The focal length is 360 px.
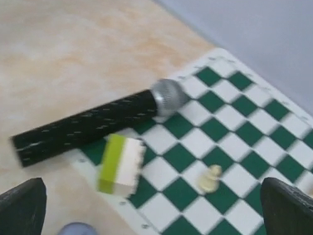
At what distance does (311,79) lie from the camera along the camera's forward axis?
22.06 inches

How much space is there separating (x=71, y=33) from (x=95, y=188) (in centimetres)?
27.6

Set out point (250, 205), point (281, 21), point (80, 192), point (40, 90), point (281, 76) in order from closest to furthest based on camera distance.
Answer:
point (80, 192) < point (250, 205) < point (40, 90) < point (281, 21) < point (281, 76)

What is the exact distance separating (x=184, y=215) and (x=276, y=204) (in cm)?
30.8

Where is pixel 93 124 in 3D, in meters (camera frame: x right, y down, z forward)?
(-0.077, 0.009, 0.439)

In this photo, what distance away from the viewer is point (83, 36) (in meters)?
0.584

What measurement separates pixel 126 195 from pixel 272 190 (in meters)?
0.304

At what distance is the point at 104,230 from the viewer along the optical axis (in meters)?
0.395

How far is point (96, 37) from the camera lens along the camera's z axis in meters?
0.589

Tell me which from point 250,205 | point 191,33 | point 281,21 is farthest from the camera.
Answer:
point 191,33

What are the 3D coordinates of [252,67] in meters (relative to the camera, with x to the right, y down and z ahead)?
(0.167, -0.086, 0.629)

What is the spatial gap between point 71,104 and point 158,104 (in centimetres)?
12.1

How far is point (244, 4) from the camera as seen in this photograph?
0.582m

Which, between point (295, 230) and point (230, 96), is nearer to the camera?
point (295, 230)

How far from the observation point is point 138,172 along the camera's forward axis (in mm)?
447

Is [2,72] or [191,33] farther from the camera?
[191,33]

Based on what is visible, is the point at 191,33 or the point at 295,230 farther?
the point at 191,33

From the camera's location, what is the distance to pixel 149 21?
63.8 centimetres

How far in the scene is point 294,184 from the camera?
1.561 feet

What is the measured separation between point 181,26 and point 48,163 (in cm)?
34.6

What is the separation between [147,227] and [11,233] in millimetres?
309

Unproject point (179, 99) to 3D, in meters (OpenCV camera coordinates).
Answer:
(0.031, -0.023, 0.482)

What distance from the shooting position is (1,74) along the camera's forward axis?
0.507 meters
